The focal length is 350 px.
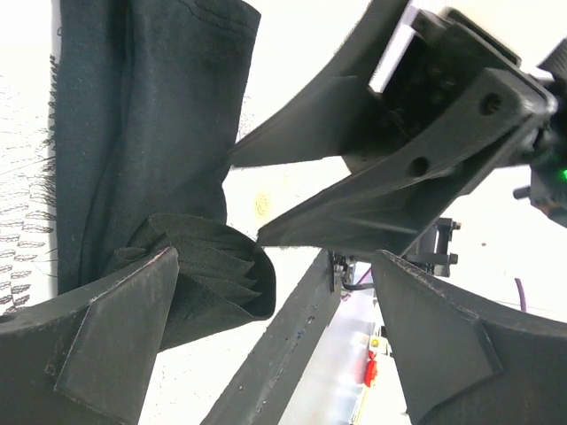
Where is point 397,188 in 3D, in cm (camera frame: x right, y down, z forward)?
(5.2, -1.2, 15.0)

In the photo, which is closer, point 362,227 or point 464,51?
point 464,51

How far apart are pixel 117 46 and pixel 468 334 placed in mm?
152

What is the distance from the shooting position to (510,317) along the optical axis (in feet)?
0.249

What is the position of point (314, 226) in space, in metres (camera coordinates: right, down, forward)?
(0.018, 0.005, 0.167)

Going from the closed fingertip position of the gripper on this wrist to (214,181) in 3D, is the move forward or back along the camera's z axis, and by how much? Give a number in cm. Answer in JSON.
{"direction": "forward", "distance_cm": 4.1}

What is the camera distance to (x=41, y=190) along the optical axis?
0.121 m

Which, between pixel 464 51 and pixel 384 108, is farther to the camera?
pixel 384 108

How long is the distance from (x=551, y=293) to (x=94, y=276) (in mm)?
855

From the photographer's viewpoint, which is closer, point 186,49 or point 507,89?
point 507,89

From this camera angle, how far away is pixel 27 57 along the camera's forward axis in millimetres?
113

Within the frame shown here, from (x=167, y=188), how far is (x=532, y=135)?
0.632 ft

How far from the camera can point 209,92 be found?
17.5 cm

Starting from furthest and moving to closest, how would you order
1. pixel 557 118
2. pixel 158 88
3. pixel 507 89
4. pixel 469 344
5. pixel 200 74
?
pixel 557 118, pixel 200 74, pixel 158 88, pixel 507 89, pixel 469 344

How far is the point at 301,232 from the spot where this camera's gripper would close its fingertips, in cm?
2.5

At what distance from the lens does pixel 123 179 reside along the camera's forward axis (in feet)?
0.467

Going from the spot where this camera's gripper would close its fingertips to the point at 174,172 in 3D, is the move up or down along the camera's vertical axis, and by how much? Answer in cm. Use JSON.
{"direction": "up", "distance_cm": 3.8}

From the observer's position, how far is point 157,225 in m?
0.150

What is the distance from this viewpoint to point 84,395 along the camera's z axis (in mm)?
80

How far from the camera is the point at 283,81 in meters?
0.285

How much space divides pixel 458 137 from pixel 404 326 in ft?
0.247

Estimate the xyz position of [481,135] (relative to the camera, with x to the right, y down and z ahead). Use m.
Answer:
(0.076, -0.030, 0.127)

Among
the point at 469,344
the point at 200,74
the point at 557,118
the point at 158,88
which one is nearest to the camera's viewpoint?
the point at 469,344

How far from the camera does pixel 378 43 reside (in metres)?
0.170

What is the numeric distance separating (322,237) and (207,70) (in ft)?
0.332

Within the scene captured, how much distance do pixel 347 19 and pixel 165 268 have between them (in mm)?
417

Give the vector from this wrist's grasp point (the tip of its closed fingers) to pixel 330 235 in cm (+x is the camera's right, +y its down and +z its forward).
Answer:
(2.9, -0.8, 2.9)
